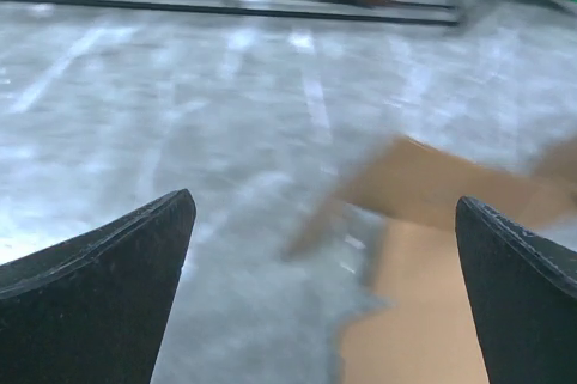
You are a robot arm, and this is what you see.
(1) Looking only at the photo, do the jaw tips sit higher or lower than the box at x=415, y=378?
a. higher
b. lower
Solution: a. higher
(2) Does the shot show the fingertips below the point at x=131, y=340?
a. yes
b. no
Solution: b. no
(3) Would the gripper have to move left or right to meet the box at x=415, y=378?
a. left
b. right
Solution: b. right
